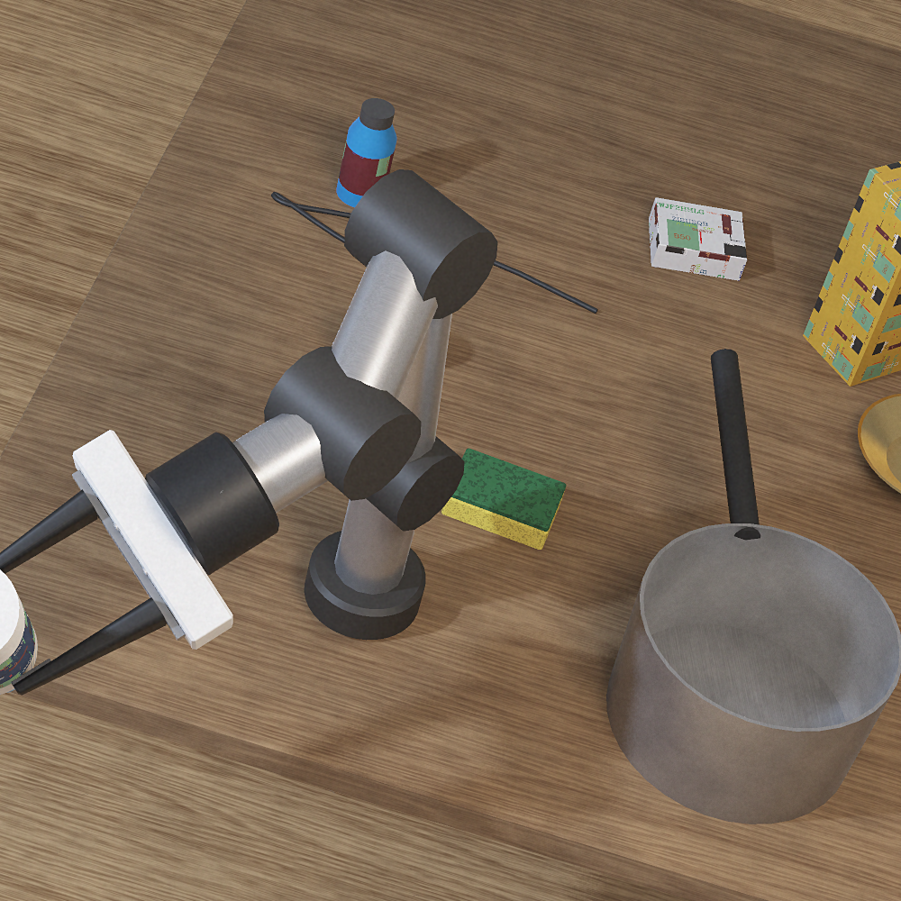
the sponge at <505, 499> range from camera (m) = 1.91
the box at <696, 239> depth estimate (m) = 2.20
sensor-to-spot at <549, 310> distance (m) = 2.13
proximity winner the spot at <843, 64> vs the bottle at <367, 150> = bottle at <367, 150>
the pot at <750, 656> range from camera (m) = 1.87
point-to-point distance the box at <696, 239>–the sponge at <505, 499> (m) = 0.42
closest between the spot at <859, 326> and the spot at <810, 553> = spot at <810, 553>
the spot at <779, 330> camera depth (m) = 2.17
